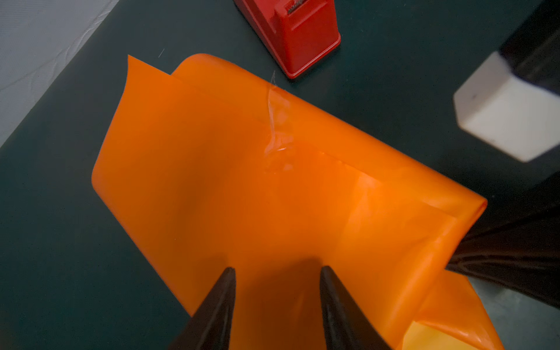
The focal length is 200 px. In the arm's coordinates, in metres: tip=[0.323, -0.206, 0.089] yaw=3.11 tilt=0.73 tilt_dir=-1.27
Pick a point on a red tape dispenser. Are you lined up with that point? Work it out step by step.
Red tape dispenser: at (294, 26)
Spot straight below the gripper: (280, 279)
Gap right in the picture ≈ 0.008 m
Gap up in the picture ≈ 0.167 m
Picture right, in the arm's axes = (cos(yaw), sin(yaw)) = (cos(3.11), sin(3.11)) = (-1.000, 0.032)
Picture up, in the arm's axes = (-sin(yaw), cos(yaw)) = (-0.032, -1.000)
Move = gap right · picture right + gap up · picture up = 0.008 · (-1.000, 0.032) + 0.167 · (-0.032, -1.000) = (-0.013, -0.167) m
New position = tip + move = (0.323, -0.206) + (-0.013, -0.167) = (0.310, -0.373) m
Distance to move = √((-0.013)² + (-0.167)²) = 0.168 m
Lined up (within 0.02 m)? 0.168 ≥ 0.02, so no
